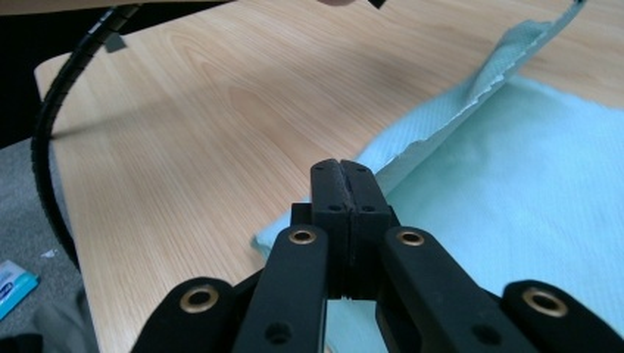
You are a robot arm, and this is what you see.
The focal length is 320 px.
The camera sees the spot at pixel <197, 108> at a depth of 25.8 centimetres.
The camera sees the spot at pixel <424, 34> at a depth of 32.0 centimetres.
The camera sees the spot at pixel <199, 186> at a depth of 19.9 centimetres.
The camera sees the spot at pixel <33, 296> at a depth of 79.4 centimetres.
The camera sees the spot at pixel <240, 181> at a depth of 19.9 centimetres.
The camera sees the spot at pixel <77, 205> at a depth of 19.6 centimetres.
